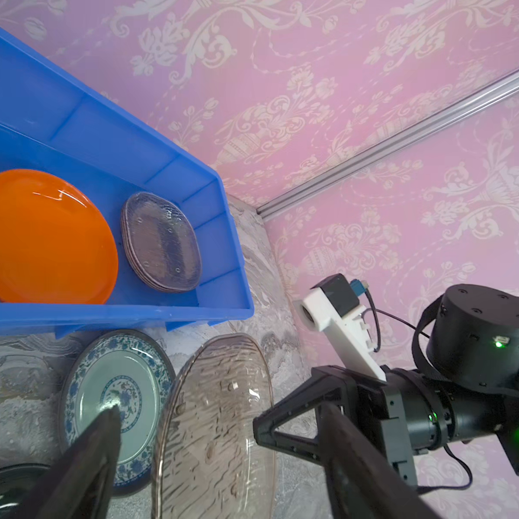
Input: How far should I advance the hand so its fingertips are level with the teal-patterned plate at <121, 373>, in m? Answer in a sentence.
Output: Along the tool axis, the teal-patterned plate at <121, 373> sits beyond the tool tip by 0.179 metres.
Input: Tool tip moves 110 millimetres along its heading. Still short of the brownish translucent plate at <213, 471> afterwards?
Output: No
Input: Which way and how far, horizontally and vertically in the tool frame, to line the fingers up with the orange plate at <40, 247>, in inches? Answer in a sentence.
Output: In the gripper frame, pointing the fingers straight at the orange plate at <40, 247> calls for a shift of 7.1 inches to the left and 1.5 inches down.
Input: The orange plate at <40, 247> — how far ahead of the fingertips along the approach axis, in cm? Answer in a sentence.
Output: The orange plate at <40, 247> lies ahead of the gripper tips, along the gripper axis, by 20.2 centimetres.
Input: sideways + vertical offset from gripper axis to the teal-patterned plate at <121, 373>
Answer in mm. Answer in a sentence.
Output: To line the gripper up with the teal-patterned plate at <121, 373> in its own frame, it should move 114 millimetres to the left and 177 millimetres down.
